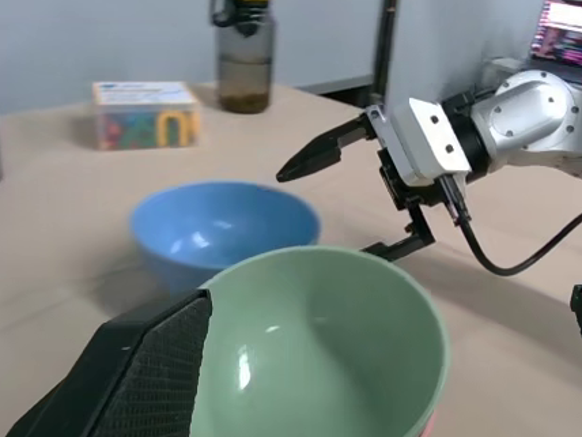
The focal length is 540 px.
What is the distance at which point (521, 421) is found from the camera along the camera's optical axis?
0.29m

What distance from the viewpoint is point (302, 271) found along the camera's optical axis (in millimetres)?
286

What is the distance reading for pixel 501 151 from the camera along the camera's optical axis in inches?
13.39

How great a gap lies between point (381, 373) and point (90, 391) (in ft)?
0.71

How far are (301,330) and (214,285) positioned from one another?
0.05 meters

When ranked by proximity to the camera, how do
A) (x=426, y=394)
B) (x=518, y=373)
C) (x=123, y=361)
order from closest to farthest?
(x=123, y=361)
(x=426, y=394)
(x=518, y=373)

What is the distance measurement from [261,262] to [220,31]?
1.800 ft

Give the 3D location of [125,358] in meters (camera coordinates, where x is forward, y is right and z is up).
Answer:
(0.070, -0.021, -0.018)

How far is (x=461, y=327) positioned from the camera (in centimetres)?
36.5

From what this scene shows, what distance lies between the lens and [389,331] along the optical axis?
10.40 inches

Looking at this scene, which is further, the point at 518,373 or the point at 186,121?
the point at 186,121

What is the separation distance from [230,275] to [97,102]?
16.55 inches

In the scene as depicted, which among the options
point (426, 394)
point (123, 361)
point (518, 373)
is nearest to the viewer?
point (123, 361)

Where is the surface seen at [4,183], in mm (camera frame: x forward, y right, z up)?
(547, -275, 33)

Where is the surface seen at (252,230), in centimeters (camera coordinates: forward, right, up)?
(43.6, -3.0, -1.0)

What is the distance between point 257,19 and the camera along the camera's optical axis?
737 mm

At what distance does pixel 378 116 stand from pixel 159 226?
0.19m

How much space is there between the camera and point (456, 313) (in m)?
0.38

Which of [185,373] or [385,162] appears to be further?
[385,162]

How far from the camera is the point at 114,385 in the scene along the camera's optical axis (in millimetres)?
65

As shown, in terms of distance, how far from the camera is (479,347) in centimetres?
34.6

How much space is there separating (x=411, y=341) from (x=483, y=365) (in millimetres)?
111
